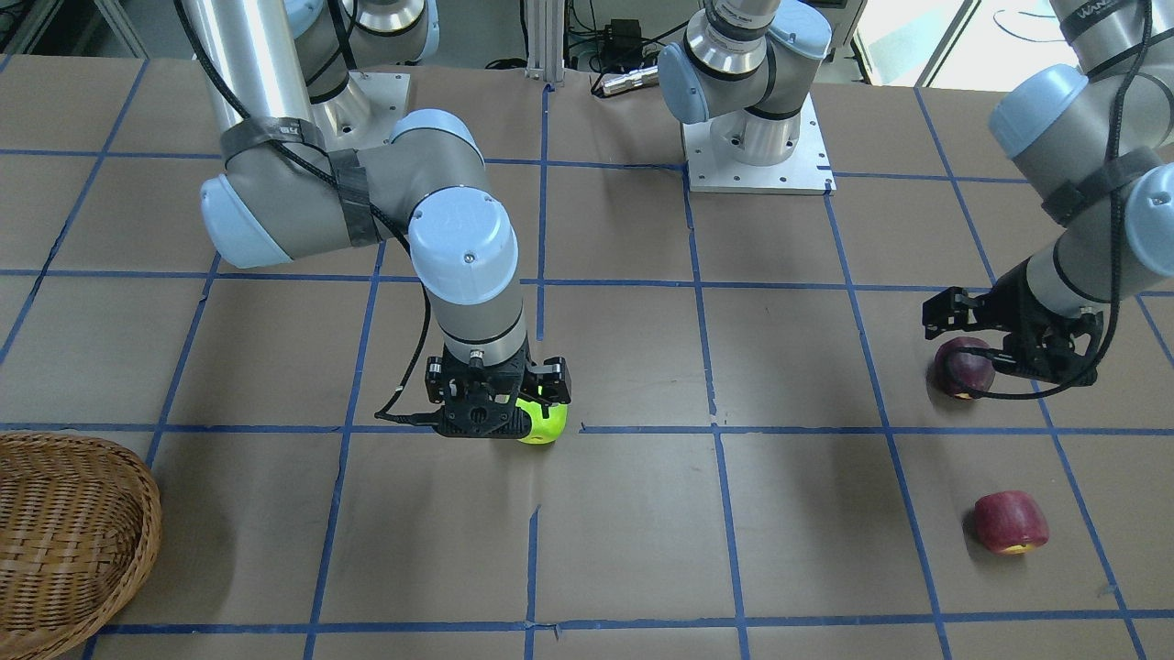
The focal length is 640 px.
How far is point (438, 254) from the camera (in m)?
0.45
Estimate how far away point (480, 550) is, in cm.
77.4
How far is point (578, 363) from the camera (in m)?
0.91
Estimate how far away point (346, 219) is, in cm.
51.0
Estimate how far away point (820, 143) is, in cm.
114.1
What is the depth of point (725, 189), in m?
1.08
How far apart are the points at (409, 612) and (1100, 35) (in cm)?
89.7
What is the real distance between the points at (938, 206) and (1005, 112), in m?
0.61
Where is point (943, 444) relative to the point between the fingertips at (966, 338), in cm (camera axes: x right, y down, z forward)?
3.4, 14.4, 11.0
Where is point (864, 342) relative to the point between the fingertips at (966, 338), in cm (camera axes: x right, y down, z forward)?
-4.0, 0.6, 18.8
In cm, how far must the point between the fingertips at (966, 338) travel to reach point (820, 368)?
20.1
